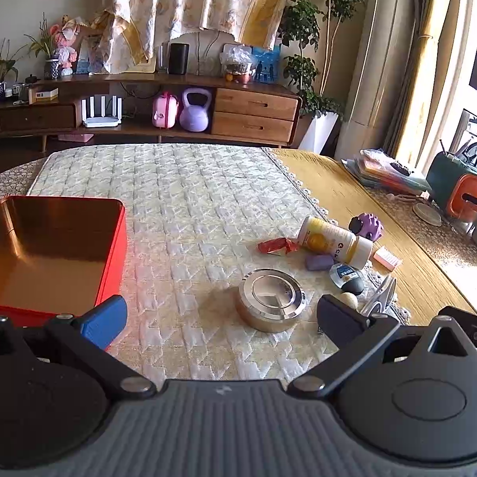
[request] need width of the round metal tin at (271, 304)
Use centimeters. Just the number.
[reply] 7
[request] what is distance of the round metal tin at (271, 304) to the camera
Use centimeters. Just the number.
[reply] 30
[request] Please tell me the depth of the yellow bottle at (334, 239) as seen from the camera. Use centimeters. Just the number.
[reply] 39
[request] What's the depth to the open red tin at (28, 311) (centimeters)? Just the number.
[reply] 20
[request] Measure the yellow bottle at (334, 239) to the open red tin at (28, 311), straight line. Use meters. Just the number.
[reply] 0.37
